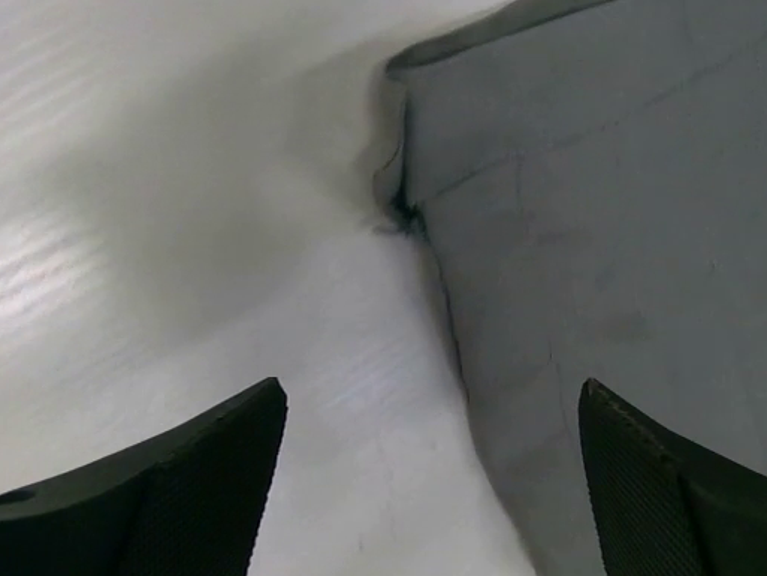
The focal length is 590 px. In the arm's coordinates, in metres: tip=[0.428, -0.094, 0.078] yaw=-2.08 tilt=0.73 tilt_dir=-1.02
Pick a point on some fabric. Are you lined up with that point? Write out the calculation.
Fabric: at (666, 178)
Going straight down, the gripper lands at: (360, 323)
Error right in the picture ≈ 0.129 m
Error up in the picture ≈ 0.049 m
Picture right, in the arm's axes = (cos(yaw), sin(yaw)) = (cos(-2.08), sin(-2.08)) = (-0.487, -0.873)
Picture up, in the arm's axes = (-sin(yaw), cos(yaw)) = (0.873, -0.487)
Move = error right · picture right + error up · picture up = 0.129 · (-0.487, -0.873) + 0.049 · (0.873, -0.487) = (-0.020, -0.136) m
New position = tip + move = (0.428, -0.094) + (-0.020, -0.136) = (0.408, -0.230) m
Distance to move = √((-0.020)² + (-0.136)²) = 0.137 m
Lined up (within 0.02 m)? 0.137 ≥ 0.02, so no
